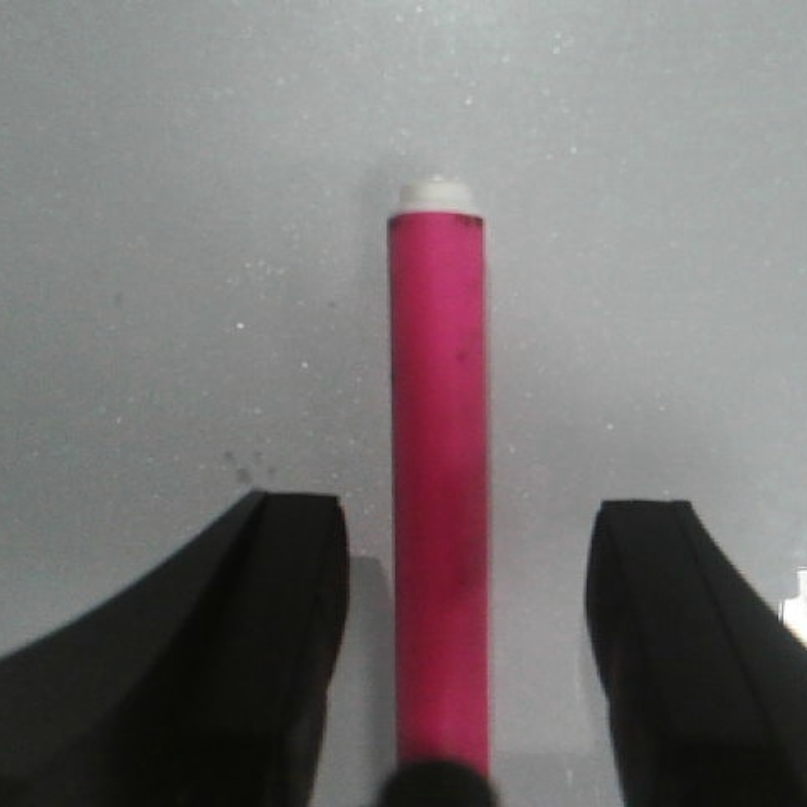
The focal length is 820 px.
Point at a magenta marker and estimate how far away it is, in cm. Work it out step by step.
Position in the image: (437, 226)
Endpoints: (435, 180), (445, 757)
Size in pixels = sqrt((445 - 435)^2 + (757 - 180)^2) = 577 px
Actual size ≈ 9.3 cm
Depth = focal length * actual size / size in pixels = 820 * 9.3 / 577 = 13.2 cm
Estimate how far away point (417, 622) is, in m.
0.131
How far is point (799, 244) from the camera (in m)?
0.143
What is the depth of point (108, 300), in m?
0.148
